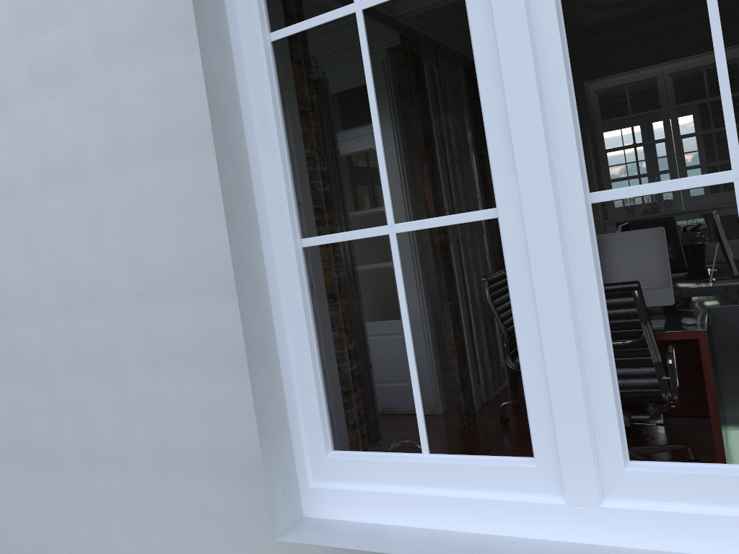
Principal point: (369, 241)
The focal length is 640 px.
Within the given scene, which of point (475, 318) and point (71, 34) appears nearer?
point (71, 34)

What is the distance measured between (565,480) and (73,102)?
1.94 m

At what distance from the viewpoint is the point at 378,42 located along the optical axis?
4743mm

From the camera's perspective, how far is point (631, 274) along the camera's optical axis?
3456mm

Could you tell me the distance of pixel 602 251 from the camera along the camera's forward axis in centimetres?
354

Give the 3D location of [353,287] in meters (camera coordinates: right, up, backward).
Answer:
(-0.09, -0.25, -3.45)

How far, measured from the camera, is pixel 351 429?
10.8ft

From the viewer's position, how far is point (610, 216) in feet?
22.6

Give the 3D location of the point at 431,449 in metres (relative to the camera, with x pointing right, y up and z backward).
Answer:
(0.39, -1.33, -4.08)

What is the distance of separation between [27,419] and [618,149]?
20.1 feet

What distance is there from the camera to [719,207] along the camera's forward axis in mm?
6285

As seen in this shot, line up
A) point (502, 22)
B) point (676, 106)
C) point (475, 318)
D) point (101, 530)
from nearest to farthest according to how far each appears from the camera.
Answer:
point (502, 22) < point (101, 530) < point (475, 318) < point (676, 106)

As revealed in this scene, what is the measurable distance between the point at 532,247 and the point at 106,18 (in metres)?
1.61

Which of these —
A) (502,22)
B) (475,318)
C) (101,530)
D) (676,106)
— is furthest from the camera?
(676,106)

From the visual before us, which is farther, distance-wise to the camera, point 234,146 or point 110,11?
point 110,11

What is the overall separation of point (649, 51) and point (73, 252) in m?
5.84

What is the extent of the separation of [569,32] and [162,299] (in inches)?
199

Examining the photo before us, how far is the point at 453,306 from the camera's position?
447 cm

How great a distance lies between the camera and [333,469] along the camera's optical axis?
1.66 m

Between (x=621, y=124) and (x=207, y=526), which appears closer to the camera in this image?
(x=207, y=526)

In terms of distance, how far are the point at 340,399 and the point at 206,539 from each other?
1.27 meters

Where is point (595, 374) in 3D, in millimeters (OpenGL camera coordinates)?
(469, -278, -1329)

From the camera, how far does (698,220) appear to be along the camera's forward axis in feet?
31.8
